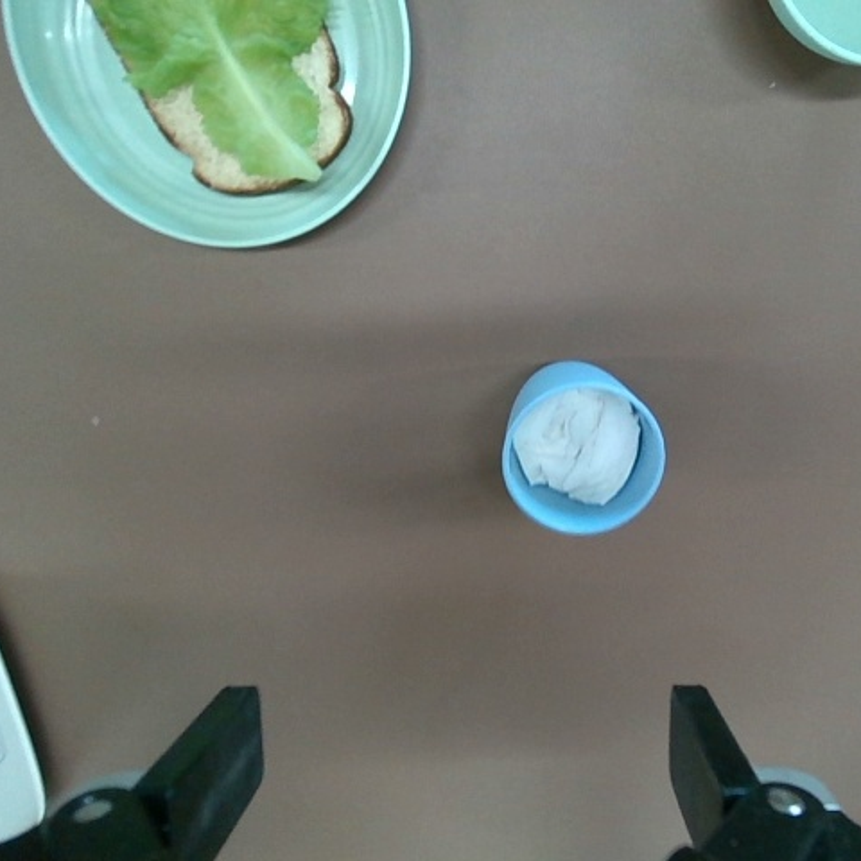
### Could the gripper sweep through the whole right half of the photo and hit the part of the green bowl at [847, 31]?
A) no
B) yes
B

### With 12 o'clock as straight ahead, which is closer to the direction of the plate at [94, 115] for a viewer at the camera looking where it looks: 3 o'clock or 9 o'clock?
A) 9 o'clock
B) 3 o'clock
A

